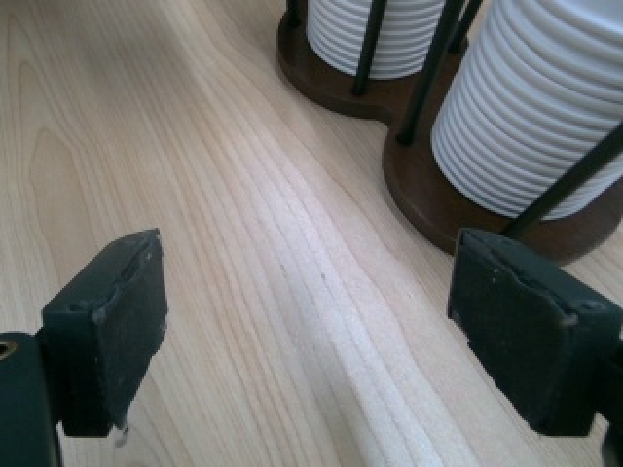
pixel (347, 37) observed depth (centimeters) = 20.8
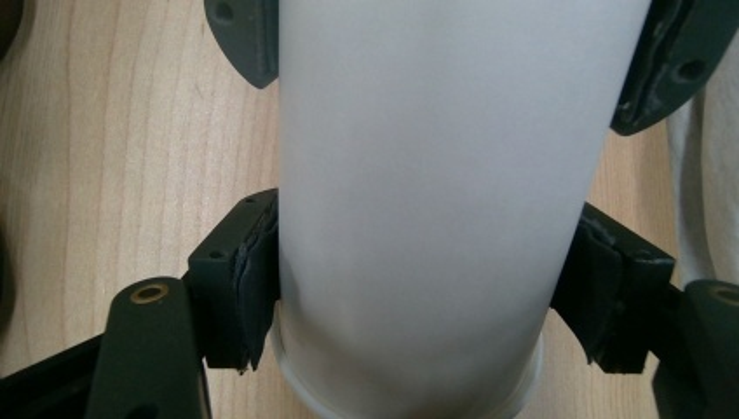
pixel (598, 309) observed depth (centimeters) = 6.0
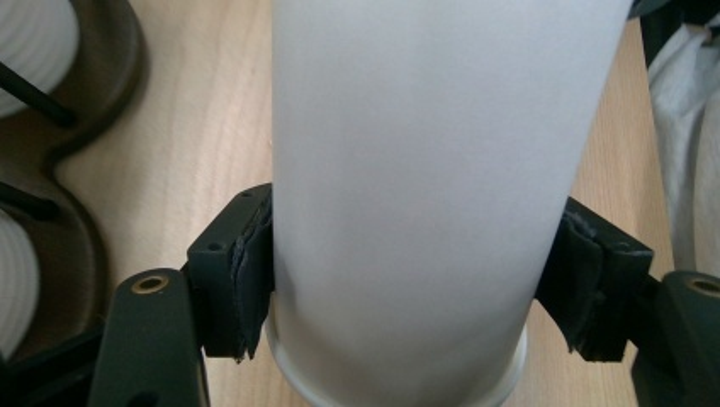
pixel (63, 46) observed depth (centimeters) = 14.6
